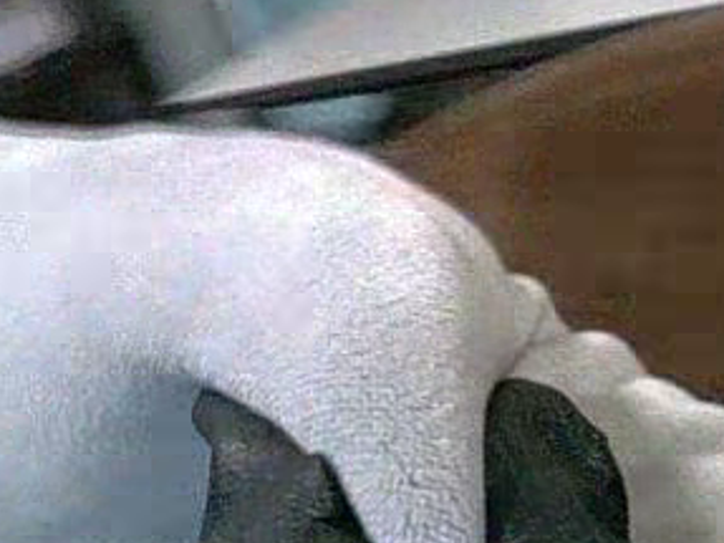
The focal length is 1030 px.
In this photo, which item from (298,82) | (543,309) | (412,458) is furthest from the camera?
(298,82)

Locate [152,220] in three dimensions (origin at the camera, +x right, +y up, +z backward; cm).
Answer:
(-2.1, 0.5, -10.1)

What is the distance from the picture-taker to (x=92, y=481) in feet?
0.338

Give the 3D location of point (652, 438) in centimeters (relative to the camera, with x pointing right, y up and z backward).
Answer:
(3.7, -2.1, -13.1)

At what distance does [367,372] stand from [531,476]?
14 mm

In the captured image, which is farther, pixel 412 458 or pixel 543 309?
pixel 543 309

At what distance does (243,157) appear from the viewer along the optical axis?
4.15 inches

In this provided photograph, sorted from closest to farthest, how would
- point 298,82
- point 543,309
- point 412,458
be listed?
point 412,458 → point 543,309 → point 298,82

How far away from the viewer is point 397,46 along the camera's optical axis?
0.935 metres

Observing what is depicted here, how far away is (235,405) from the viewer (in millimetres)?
84

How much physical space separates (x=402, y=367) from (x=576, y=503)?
0.051ft

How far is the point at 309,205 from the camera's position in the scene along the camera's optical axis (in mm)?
89

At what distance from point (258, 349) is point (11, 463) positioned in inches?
1.58

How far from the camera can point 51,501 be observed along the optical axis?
0.347 ft

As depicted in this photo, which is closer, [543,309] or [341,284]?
[341,284]

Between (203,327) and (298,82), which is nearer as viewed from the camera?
(203,327)

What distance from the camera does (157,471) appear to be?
0.100 meters

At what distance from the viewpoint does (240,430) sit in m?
0.079

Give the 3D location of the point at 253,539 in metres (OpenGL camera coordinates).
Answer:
(-0.007, -0.018, -0.068)

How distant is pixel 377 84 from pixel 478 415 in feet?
2.780

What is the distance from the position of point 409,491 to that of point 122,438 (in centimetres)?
4.0

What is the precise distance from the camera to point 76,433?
102 mm

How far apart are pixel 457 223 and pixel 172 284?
0.026 metres
